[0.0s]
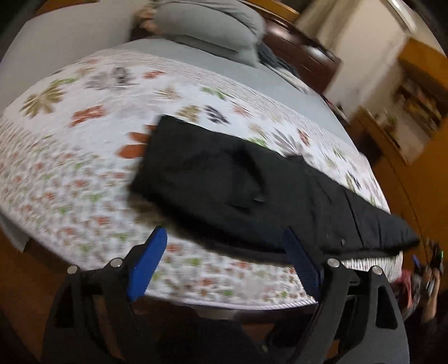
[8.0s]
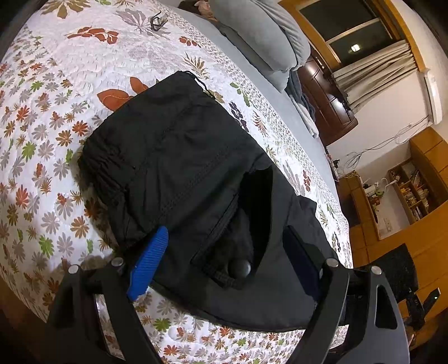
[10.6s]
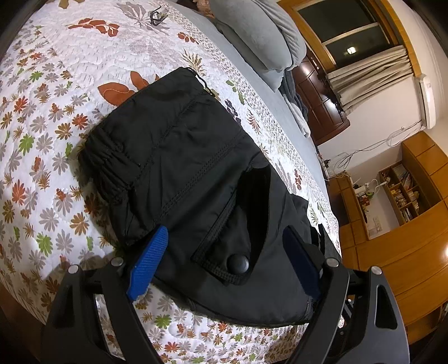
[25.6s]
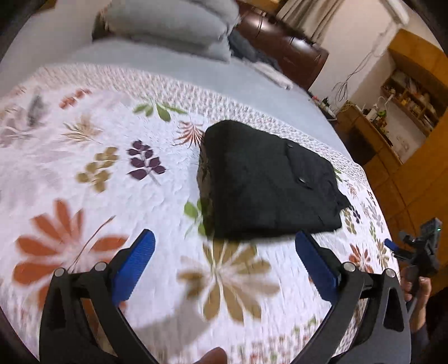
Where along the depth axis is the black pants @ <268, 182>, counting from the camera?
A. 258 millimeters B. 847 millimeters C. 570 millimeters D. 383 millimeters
A.
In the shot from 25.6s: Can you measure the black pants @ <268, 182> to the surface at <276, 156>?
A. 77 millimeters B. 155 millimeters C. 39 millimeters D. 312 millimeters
A.
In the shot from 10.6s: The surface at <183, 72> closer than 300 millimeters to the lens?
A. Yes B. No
A.
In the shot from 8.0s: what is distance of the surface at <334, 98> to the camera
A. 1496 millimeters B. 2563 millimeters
A.
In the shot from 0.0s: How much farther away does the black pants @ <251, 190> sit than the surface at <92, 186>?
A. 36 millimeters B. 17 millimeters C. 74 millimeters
C.
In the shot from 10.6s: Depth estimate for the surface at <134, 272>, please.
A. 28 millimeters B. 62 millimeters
B.
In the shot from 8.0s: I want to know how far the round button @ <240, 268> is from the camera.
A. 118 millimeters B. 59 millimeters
A.
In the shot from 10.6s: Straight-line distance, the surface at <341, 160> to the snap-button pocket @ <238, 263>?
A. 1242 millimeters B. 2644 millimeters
B.
